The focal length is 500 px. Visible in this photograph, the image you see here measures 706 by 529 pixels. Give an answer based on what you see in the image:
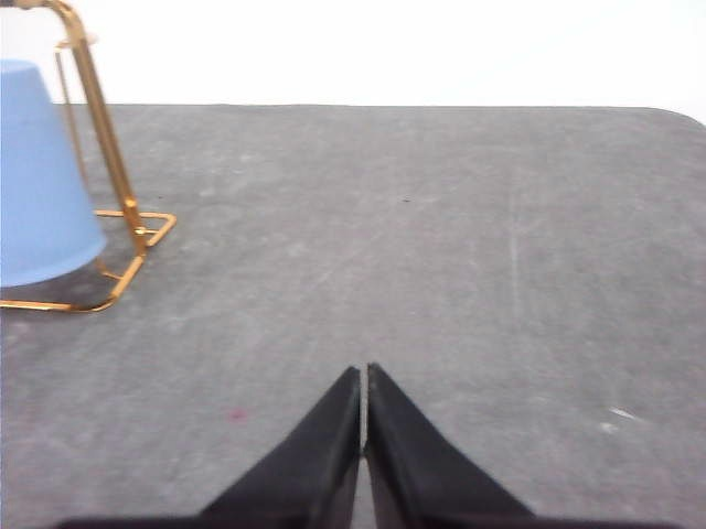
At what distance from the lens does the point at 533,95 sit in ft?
2.191

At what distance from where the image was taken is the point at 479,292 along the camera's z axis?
1.097 feet

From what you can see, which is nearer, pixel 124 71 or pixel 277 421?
pixel 277 421

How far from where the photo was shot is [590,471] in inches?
8.89

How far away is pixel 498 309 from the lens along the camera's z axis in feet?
1.049

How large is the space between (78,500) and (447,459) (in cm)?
20.2

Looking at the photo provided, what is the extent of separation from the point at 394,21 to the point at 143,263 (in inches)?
17.59

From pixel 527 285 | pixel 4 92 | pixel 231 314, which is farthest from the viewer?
pixel 527 285

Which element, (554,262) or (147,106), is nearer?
(554,262)

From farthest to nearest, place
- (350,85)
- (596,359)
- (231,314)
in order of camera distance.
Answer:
(350,85) → (231,314) → (596,359)

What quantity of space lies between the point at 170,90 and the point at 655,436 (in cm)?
67.8

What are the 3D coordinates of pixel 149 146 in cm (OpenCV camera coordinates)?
(-23.5, -13.0, 55.4)

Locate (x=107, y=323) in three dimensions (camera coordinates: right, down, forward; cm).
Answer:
(-15.7, 3.7, 30.9)

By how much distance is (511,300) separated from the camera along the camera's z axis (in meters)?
0.327

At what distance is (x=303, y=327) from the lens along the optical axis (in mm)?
305

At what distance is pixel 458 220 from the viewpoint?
41.4cm

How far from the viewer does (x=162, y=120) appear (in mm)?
625

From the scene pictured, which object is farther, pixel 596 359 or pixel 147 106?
pixel 147 106

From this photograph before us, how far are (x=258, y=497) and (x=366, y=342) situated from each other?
0.225m

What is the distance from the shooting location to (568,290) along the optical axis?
33.5cm

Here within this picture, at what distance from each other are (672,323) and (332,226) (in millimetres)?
246

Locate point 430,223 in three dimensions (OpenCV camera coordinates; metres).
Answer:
(0.056, -0.033, 0.412)

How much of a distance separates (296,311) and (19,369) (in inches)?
6.14
